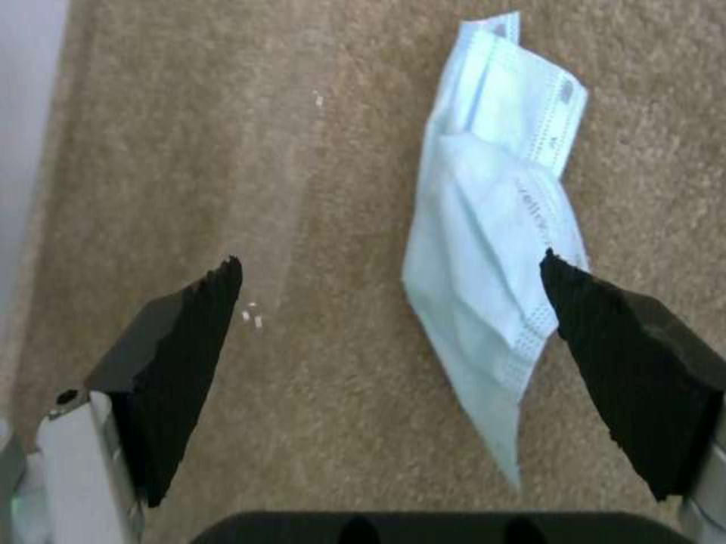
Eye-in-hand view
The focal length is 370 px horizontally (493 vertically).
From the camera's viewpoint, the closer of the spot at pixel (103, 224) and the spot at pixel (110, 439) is the spot at pixel (110, 439).
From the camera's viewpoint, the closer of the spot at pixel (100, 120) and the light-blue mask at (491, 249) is the light-blue mask at (491, 249).
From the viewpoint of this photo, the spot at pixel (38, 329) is 26.3 cm away.
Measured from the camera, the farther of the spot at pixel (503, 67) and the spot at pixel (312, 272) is the spot at pixel (312, 272).
